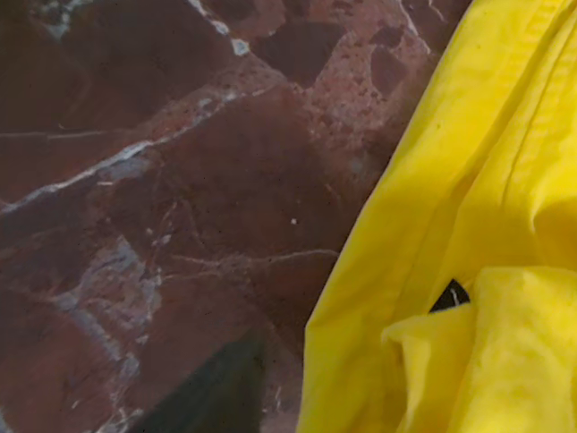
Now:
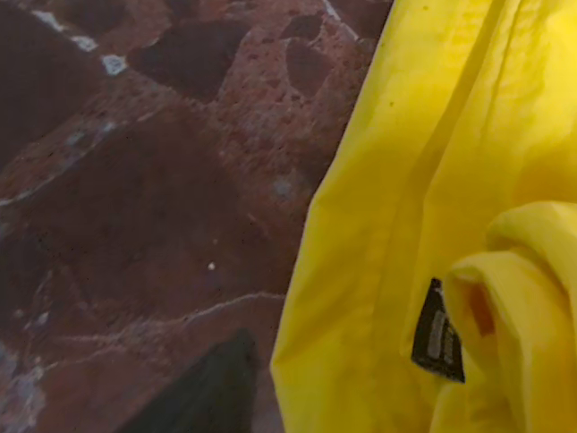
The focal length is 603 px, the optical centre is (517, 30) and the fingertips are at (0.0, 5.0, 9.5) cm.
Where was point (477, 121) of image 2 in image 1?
[510, 150]
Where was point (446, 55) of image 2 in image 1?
[491, 89]
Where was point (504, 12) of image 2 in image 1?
[545, 58]
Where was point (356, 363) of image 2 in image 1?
[371, 340]
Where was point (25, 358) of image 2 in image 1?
[150, 267]
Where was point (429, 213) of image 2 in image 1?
[460, 221]
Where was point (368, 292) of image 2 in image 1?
[397, 279]
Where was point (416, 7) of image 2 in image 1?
[470, 45]
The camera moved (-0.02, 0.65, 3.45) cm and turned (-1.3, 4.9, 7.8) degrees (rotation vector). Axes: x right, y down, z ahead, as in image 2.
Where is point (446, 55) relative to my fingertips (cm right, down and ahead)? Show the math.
In image 1: (491, 89)
Lens distortion: small, but non-square pixels can throw off triangulation
Estimated depth ~ 20.8 cm
Right of the camera = (x - centre x) * depth / focal length = (446 - 517) * 20.8 / 603 = -2.4 cm
Down from the camera = (y - centre y) * depth / focal length = (55 - 30) * 20.8 / 603 = 0.9 cm
From the fingertips = (right, down, depth) - fingertips = (-2.4, 0.9, 20.8) - (0.0, 5.0, 9.5) = (-2.4, -4.1, 11.3) cm
Would the fingertips close on that exact spot? no
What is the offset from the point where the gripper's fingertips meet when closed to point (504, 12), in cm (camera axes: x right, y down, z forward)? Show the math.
In image 1: (545, 58)
Lens distortion: small, but non-square pixels can throw off triangulation
Estimated depth ~ 21.9 cm
Right of the camera = (x - centre x) * depth / focal length = (504 - 517) * 21.9 / 603 = -0.5 cm
Down from the camera = (y - centre y) * depth / focal length = (12 - 30) * 21.9 / 603 = -0.7 cm
From the fingertips = (right, down, depth) - fingertips = (-0.5, -0.7, 21.9) - (0.0, 5.0, 9.5) = (-0.5, -5.7, 12.4) cm
Would the fingertips close on that exact spot? no
